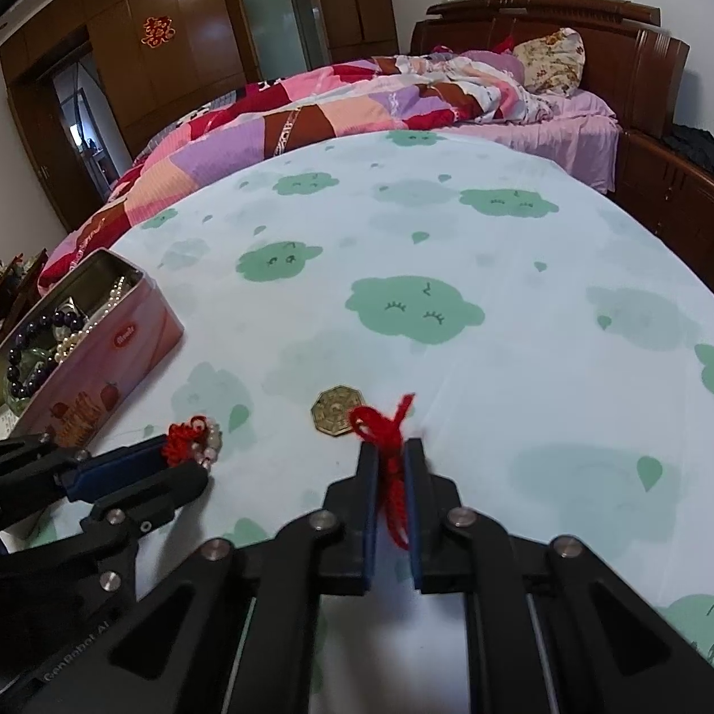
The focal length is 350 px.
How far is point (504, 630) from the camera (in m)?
0.044
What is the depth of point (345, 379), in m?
0.153
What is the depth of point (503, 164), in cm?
25.6
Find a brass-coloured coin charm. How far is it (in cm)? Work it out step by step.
Location: (330, 411)
Edges: (325, 433), (346, 386)
Span in pixels = sqrt((346 - 325)**2 + (433 - 386)**2) = 51 px
Real span ~ 2.3 cm
Distance = focal length * real span / span in pixels = 350 * 2.3 / 51 = 15.8 cm
